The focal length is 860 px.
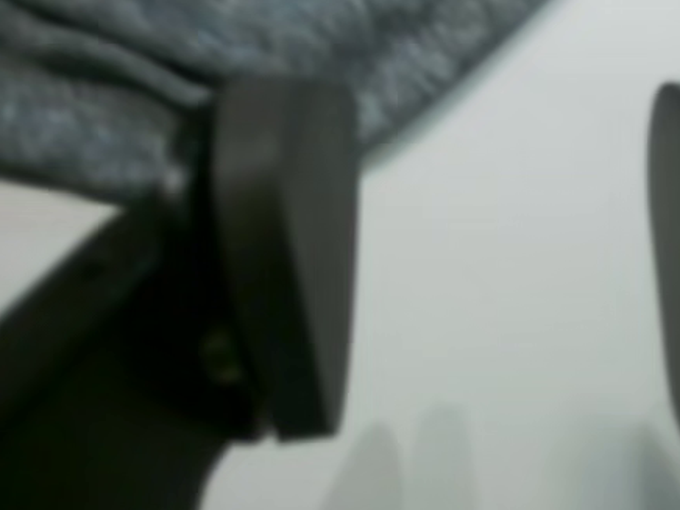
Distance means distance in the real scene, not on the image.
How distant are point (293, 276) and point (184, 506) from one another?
0.089 ft

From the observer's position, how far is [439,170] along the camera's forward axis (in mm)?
185

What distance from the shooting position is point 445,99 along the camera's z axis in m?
0.18

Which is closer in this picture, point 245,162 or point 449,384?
point 245,162

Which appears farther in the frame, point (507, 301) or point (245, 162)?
point (507, 301)

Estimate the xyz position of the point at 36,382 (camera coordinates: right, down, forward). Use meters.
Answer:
(-0.022, 0.009, 0.070)

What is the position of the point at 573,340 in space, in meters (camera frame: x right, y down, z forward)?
(0.052, 0.019, 0.186)

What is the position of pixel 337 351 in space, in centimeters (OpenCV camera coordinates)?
(0.0, 1.1, 9.8)

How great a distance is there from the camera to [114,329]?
7.9cm

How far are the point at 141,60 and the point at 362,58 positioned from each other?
44mm

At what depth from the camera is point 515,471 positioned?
0.18 m

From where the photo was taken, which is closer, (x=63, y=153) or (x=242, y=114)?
(x=242, y=114)

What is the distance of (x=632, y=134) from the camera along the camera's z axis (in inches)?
7.34

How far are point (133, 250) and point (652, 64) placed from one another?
5.59 inches

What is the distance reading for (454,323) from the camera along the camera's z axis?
18.5 cm

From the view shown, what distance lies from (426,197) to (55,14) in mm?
83

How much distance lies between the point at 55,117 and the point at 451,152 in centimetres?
8.0

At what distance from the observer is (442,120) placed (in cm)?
18.5

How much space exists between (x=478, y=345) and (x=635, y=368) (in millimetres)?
37

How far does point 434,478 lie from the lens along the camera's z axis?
0.604 ft

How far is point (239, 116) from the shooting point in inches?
3.23
